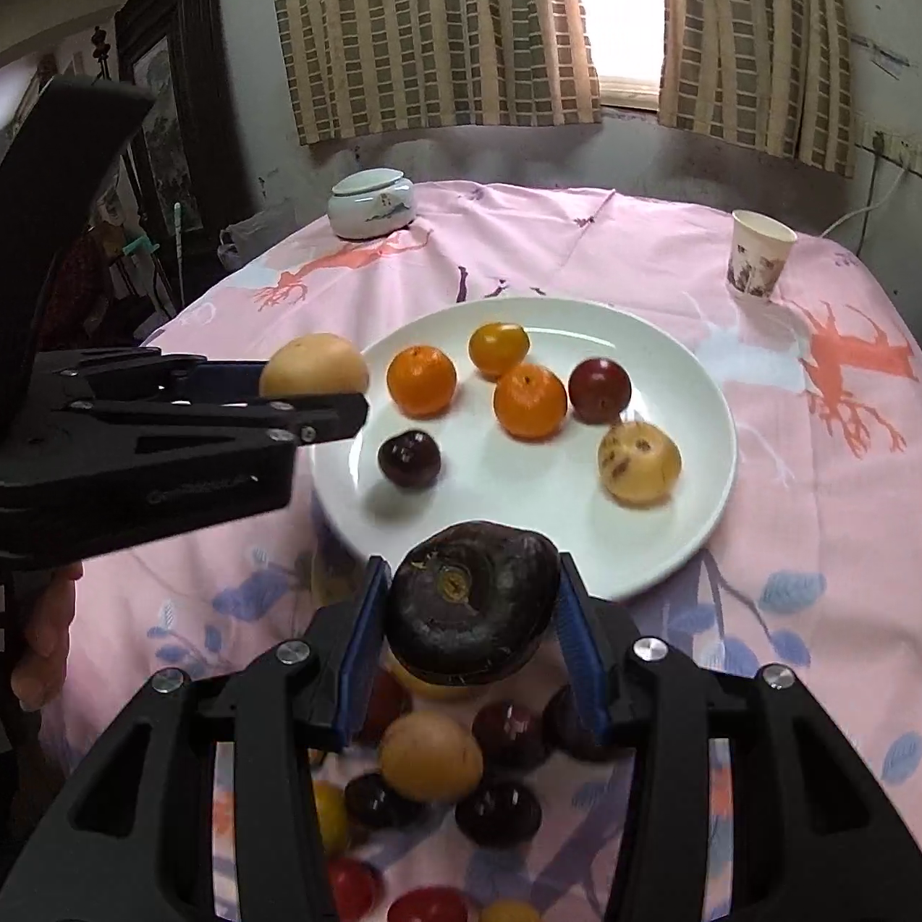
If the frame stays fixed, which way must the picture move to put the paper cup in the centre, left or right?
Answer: Left.
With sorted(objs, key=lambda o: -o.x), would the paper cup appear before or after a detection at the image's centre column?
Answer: Before.
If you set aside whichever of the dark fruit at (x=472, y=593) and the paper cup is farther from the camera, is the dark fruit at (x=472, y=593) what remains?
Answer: Yes.
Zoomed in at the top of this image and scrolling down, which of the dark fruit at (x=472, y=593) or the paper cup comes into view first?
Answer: The paper cup.
